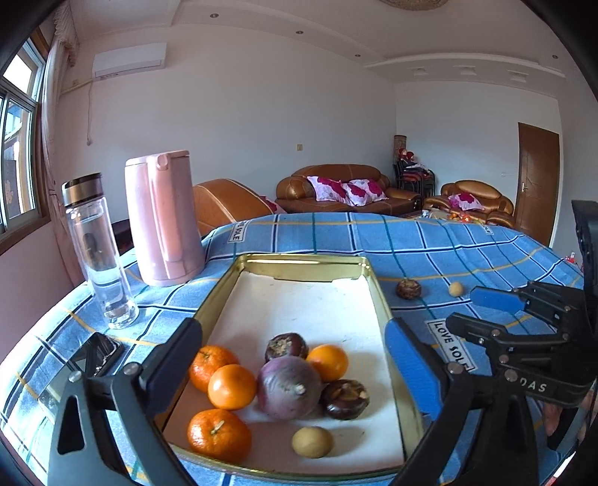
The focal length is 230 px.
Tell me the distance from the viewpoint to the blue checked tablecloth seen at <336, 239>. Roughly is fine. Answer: approx. 0.4 m
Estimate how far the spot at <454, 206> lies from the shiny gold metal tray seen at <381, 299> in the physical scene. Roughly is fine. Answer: approx. 3.4 m
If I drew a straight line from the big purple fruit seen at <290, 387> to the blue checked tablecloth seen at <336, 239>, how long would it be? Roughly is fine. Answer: approx. 0.3 m
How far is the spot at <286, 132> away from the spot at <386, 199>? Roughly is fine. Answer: approx. 1.6 m
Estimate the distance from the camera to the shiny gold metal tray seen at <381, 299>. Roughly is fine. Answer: approx. 0.2 m
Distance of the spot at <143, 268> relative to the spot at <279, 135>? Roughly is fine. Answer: approx. 2.7 m
